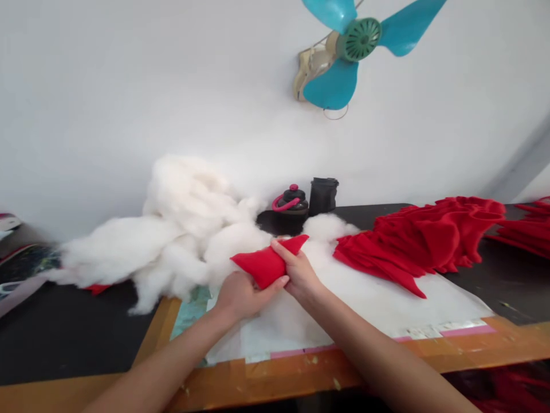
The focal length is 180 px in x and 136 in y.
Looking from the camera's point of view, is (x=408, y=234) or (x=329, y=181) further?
(x=329, y=181)

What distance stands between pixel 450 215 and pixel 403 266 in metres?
0.168

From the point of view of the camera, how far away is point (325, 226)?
20.73 inches

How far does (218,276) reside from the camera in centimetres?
34.3

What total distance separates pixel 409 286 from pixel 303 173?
0.486 meters

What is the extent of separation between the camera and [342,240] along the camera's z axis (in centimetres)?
49.3

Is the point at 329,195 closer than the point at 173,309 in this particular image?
No

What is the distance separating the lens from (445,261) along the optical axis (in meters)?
0.407

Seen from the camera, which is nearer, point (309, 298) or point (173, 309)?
point (309, 298)

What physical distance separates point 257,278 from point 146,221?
30.8cm

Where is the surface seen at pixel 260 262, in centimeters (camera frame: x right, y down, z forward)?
(-2.4, 11.8, 28.5)

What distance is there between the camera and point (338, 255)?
1.533 feet

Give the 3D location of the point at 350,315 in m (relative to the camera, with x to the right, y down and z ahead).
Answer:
(0.106, 0.208, 0.271)

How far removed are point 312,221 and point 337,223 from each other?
0.066m

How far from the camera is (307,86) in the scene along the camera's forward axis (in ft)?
1.216

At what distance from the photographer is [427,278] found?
1.455 feet

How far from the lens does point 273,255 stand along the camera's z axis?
0.308 metres

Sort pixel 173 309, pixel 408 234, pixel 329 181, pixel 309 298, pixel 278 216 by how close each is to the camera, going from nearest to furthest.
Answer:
pixel 309 298 → pixel 173 309 → pixel 408 234 → pixel 329 181 → pixel 278 216

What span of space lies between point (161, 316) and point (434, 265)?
0.564 meters

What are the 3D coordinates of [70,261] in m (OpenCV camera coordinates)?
(-0.435, 0.157, 0.346)

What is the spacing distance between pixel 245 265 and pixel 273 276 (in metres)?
0.055

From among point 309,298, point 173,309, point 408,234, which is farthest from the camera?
point 408,234

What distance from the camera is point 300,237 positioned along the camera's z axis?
0.353m
